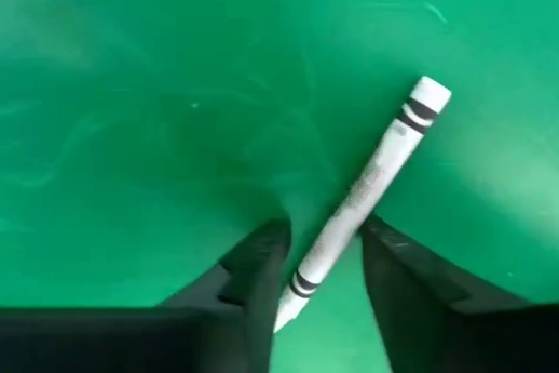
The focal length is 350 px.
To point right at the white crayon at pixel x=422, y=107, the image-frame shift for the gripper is up.
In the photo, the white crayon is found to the right of the gripper.
